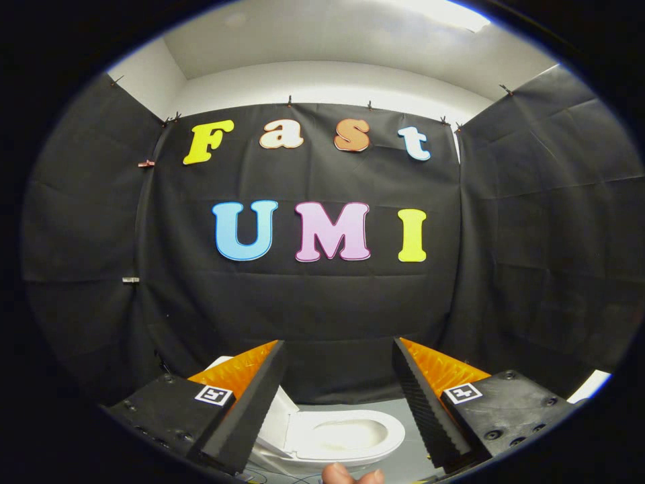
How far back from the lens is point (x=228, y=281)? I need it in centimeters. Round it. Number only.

97

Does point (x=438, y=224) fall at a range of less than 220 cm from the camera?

yes

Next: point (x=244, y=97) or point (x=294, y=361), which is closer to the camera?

point (x=294, y=361)

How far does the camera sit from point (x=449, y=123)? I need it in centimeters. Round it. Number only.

117

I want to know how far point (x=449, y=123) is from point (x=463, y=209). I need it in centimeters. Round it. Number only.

80

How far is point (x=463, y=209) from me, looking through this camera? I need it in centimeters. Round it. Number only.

106

